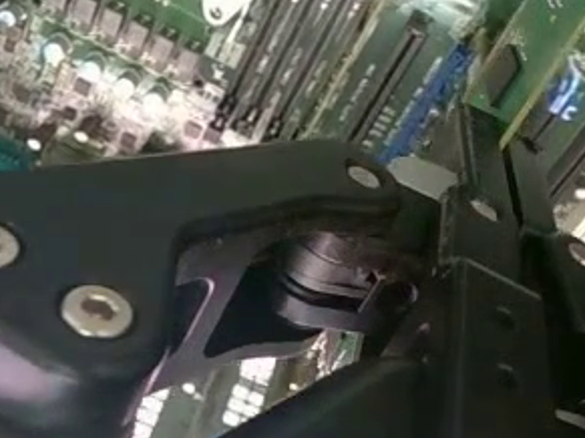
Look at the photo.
distance camera the spot at pixel (x=236, y=205)
No need to be exact. Tell me briefly.
Around 97mm.
distance camera the spot at pixel (x=316, y=240)
No need to be exact. Tell me briefly.
Around 110mm.
distance camera the spot at pixel (x=179, y=175)
No need to be exact. Tell me briefly.
Around 97mm.
distance camera the spot at pixel (x=169, y=163)
No need to be exact. Tell me briefly.
Around 98mm.
distance camera the spot at pixel (x=467, y=370)
No need to be exact. Tell me briefly.
Around 79mm.
distance camera the spot at pixel (x=573, y=272)
No need to be exact. Tell me briefly.
Around 119mm.
In the actual world, the spot at pixel (x=179, y=175) is how far from the spot at pixel (x=316, y=240)? No need to be exact. Answer in a sentence.
I'd say 22mm.
